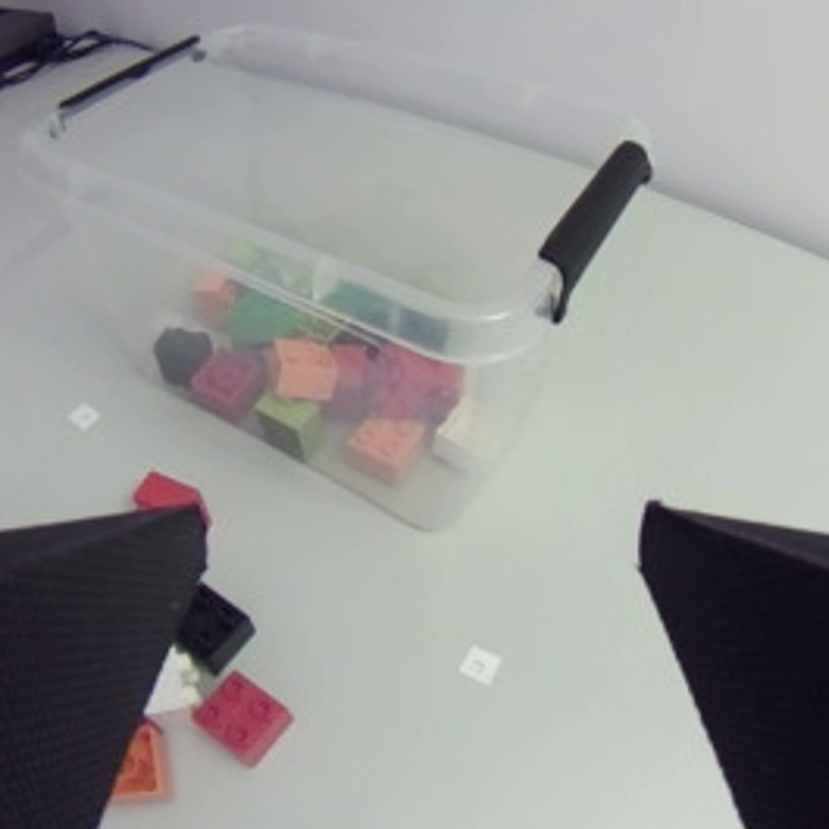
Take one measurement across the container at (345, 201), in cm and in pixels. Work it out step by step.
Actual span ≈ 24.2 cm
Edge pixels: (204, 419), (390, 50)
Apparent span = √((390 − 204)² + (419 − 50)²) = 413 px
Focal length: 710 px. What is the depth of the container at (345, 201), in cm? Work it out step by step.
Depth = focal length × actual span ÷ apparent span = 710 × 24.2 ÷ 413 = 41.6 cm
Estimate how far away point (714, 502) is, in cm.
38.1
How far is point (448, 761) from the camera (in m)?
0.276
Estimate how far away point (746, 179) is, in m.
0.581
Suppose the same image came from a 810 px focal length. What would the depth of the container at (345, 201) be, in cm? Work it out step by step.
Depth = focal length × actual span ÷ apparent span = 810 × 24.2 ÷ 413 = 47.5 cm
